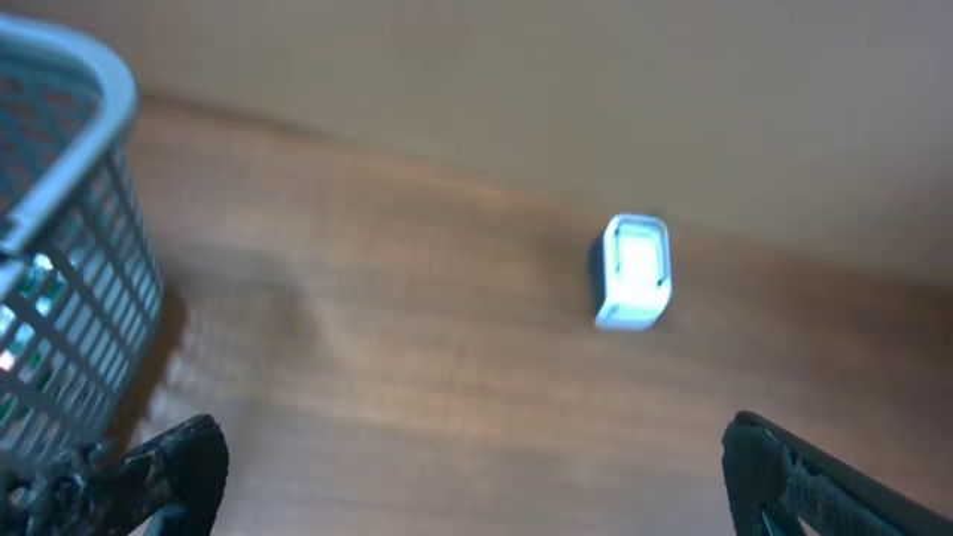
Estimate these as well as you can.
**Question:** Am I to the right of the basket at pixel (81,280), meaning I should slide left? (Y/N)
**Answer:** Y

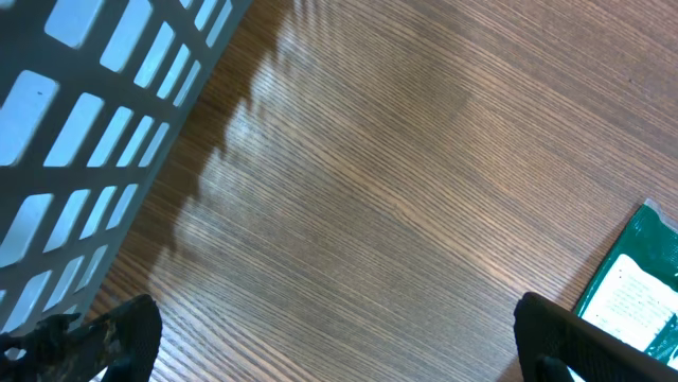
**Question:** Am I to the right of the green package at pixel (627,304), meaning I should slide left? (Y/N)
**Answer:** N

